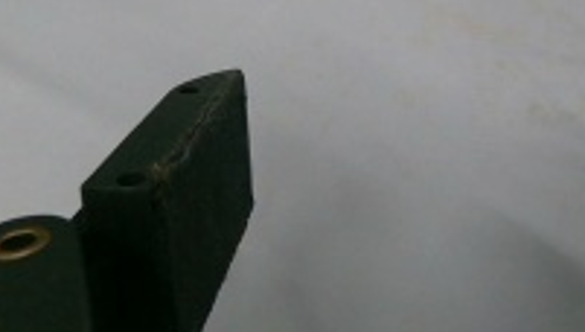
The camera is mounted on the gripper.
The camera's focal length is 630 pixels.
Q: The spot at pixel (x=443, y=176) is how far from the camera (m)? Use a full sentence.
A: The spot at pixel (x=443, y=176) sits 0.133 meters from the camera.
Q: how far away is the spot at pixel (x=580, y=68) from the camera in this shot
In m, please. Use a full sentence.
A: Along the camera's viewing axis, the spot at pixel (x=580, y=68) is 0.143 meters out.
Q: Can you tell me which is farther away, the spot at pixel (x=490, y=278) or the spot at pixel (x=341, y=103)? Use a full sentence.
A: Given the spot at pixel (x=490, y=278) and the spot at pixel (x=341, y=103), the farther one from the lens is the spot at pixel (x=341, y=103).
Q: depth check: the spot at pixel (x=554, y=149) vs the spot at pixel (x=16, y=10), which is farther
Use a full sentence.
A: Of the pair the spot at pixel (x=554, y=149) and the spot at pixel (x=16, y=10), the one farther out is the spot at pixel (x=16, y=10).
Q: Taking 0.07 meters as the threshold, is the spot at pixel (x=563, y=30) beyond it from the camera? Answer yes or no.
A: Yes
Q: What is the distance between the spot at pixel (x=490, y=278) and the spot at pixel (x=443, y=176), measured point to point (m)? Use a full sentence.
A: Going straight from the spot at pixel (x=490, y=278) to the spot at pixel (x=443, y=176) covers 0.023 meters.
